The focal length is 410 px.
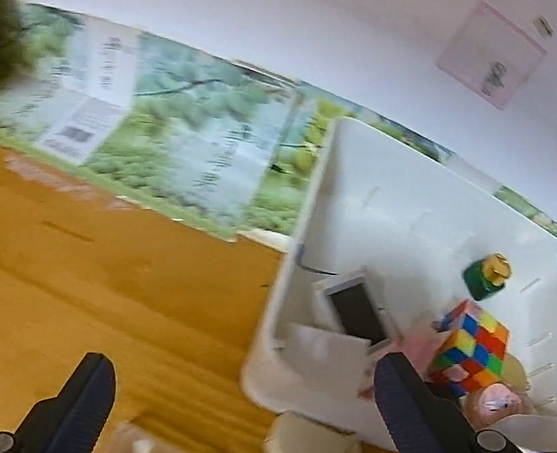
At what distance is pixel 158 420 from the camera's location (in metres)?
0.237

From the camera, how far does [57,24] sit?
1.112 ft

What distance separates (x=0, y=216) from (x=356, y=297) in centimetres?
29.9

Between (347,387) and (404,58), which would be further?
(404,58)

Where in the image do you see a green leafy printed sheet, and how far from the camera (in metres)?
[165, 124], 0.401 metres

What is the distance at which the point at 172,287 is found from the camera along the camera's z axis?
0.984ft

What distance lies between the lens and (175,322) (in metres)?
0.284

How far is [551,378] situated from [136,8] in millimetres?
535

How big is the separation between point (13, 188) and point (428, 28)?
1.214 feet

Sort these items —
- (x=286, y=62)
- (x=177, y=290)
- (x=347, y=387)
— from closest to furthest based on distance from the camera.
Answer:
1. (x=347, y=387)
2. (x=177, y=290)
3. (x=286, y=62)

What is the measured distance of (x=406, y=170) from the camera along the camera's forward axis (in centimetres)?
37.6

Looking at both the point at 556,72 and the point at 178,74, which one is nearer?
the point at 556,72

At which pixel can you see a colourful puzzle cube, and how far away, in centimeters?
(473,348), 28.7 centimeters

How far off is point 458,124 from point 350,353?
0.724 ft

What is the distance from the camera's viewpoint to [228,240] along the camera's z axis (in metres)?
0.343

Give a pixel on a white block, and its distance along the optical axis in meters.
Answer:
[312, 448], 0.235 meters

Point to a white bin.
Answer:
(319,205)

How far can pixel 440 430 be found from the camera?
78 millimetres

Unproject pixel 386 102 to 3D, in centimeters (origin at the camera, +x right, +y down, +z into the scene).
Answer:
(9.5, -10.8, 33.7)

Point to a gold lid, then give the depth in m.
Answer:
(486, 273), 0.381 m

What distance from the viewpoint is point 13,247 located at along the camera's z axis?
0.889 ft

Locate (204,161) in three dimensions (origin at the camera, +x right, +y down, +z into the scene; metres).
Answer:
(-0.071, -0.063, 0.389)
